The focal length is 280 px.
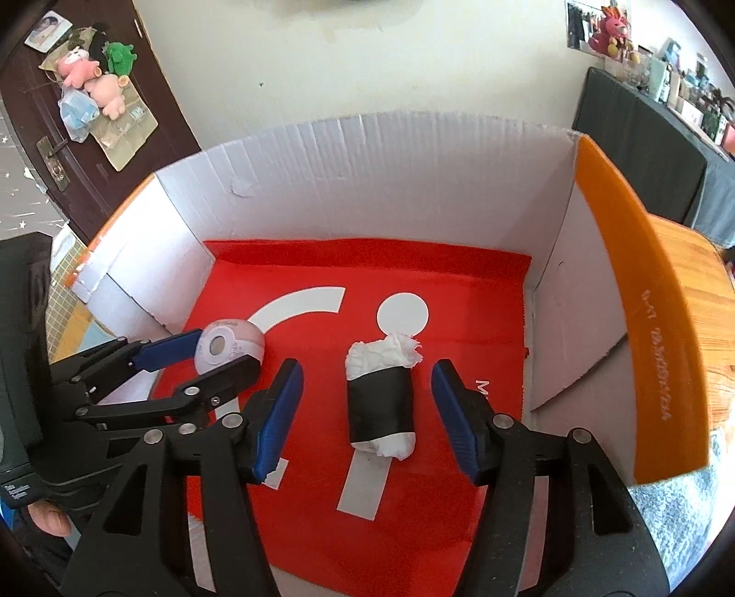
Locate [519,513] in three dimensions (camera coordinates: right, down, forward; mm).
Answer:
(33, 48, 40)

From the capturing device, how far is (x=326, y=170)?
0.15 meters

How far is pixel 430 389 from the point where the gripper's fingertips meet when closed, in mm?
40

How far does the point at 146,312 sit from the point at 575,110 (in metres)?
1.34

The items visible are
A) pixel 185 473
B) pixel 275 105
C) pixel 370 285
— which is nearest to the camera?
pixel 185 473

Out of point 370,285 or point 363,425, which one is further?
point 370,285

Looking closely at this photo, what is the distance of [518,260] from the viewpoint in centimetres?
15.1

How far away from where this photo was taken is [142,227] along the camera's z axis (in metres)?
0.16

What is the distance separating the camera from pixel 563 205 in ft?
0.37

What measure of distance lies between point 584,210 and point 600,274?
0.03 metres

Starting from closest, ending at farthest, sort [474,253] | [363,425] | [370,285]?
[363,425] < [474,253] < [370,285]

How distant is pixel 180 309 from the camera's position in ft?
0.68

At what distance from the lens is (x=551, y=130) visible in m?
0.09

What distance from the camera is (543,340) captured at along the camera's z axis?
13.1 cm

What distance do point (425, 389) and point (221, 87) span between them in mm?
1455

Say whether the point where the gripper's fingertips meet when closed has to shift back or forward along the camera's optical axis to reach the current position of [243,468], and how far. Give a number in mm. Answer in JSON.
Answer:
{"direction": "back", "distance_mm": 70}

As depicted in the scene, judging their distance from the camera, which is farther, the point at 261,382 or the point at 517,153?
the point at 261,382

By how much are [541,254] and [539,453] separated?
0.386 feet

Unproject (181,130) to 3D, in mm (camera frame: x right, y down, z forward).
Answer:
(-974, -862, 1085)

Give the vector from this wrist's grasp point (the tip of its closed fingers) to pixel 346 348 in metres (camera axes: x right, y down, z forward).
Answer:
(-0.013, -0.003, 0.041)

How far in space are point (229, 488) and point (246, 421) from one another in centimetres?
2.7

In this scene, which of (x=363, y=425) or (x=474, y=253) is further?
(x=474, y=253)

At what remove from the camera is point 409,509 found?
0.353 ft

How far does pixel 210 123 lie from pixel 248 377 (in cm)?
152.5

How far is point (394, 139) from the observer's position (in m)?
0.12

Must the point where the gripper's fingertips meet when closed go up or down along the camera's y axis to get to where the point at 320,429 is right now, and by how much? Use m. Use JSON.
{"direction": "down", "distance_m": 0.039}

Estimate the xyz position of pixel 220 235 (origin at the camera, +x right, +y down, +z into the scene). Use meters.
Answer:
(-0.121, -0.048, 0.211)
